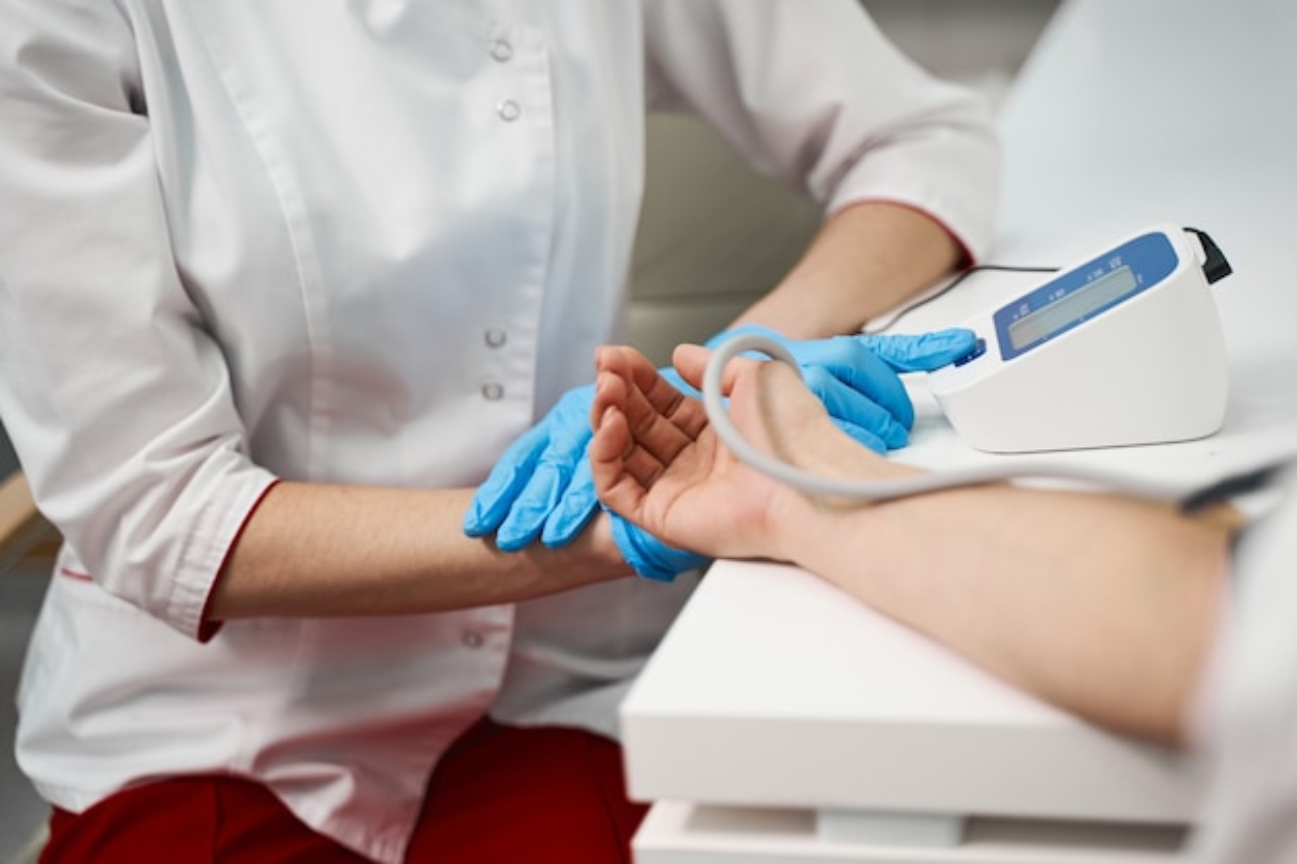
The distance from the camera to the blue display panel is 103cm.
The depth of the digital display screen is 102cm.
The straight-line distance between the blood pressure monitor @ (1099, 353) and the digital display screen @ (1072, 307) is 4cm.
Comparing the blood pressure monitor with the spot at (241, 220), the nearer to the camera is the blood pressure monitor.
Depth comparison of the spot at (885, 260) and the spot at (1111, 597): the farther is the spot at (885, 260).
